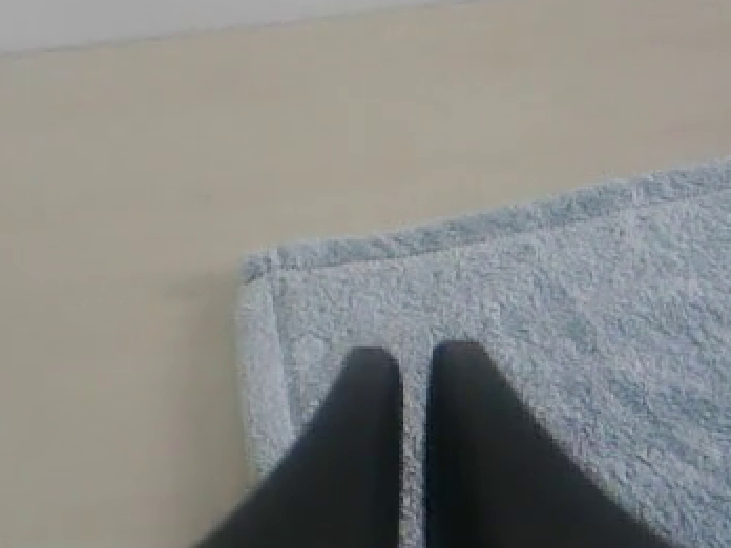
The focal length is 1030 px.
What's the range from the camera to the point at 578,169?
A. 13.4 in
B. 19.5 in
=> B. 19.5 in
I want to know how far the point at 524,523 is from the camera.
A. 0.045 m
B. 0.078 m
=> B. 0.078 m
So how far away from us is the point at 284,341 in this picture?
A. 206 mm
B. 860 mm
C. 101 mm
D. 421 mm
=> D. 421 mm
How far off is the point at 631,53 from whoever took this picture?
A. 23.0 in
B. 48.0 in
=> A. 23.0 in
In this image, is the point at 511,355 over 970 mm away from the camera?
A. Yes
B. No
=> B. No
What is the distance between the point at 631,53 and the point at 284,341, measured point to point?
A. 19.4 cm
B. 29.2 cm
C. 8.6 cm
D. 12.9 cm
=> B. 29.2 cm
